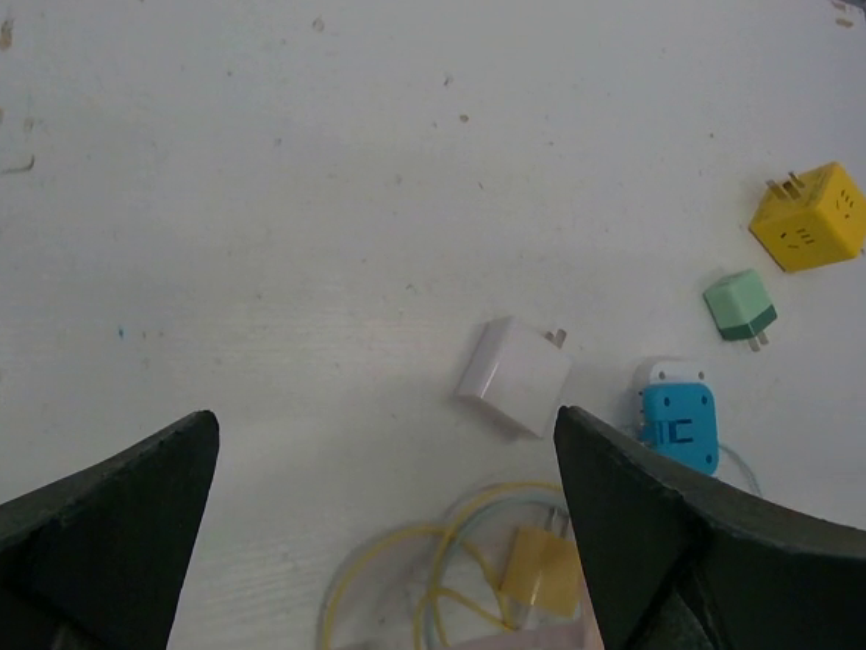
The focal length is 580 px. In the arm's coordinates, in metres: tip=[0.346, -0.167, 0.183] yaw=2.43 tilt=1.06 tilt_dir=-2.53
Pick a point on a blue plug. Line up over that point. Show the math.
Blue plug: at (680, 413)
Spot straight below the gripper: (268, 418)
Error right in the picture ≈ 0.264 m
Error up in the picture ≈ 0.003 m
Picture right, in the arm's axes = (cos(yaw), sin(yaw)) = (cos(2.43), sin(2.43)) = (-0.757, 0.653)
Picture up, in the arm's axes = (-sin(yaw), cos(yaw)) = (-0.653, -0.757)
Move = error right × picture right + error up × picture up = 0.264 × (-0.757, 0.653) + 0.003 × (-0.653, -0.757) = (-0.202, 0.170) m
New position = tip + move = (0.346, -0.167) + (-0.202, 0.170) = (0.144, 0.003) m
Length of the move = √((-0.202)² + 0.170²) = 0.264 m
Lined up before moving (within 0.02 m)? 0.264 ≥ 0.02, so no
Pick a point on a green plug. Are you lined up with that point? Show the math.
Green plug: at (738, 302)
Spot straight below the gripper: (268, 418)
Error right in the picture ≈ 0.345 m
Error up in the picture ≈ 0.089 m
Picture right, in the arm's axes = (cos(yaw), sin(yaw)) = (cos(2.43), sin(2.43)) = (-0.757, 0.653)
Picture up, in the arm's axes = (-sin(yaw), cos(yaw)) = (-0.653, -0.757)
Move = error right × picture right + error up × picture up = 0.345 × (-0.757, 0.653) + 0.089 × (-0.653, -0.757) = (-0.319, 0.158) m
New position = tip + move = (0.346, -0.167) + (-0.319, 0.158) = (0.027, -0.009) m
Length of the move = √((-0.319)² + 0.158²) = 0.356 m
Lined up (within 0.02 m)? 0.356 ≥ 0.02, so no
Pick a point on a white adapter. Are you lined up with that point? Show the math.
White adapter: at (519, 368)
Spot straight below the gripper: (268, 418)
Error right in the picture ≈ 0.140 m
Error up in the picture ≈ 0.030 m
Picture right, in the arm's axes = (cos(yaw), sin(yaw)) = (cos(2.43), sin(2.43)) = (-0.757, 0.653)
Picture up, in the arm's axes = (-sin(yaw), cos(yaw)) = (-0.653, -0.757)
Move = error right × picture right + error up × picture up = 0.140 × (-0.757, 0.653) + 0.030 × (-0.653, -0.757) = (-0.126, 0.069) m
New position = tip + move = (0.346, -0.167) + (-0.126, 0.069) = (0.220, -0.098) m
Length of the move = √((-0.126)² + 0.069²) = 0.144 m
Lined up (within 0.02 m)? 0.144 ≥ 0.02, so no
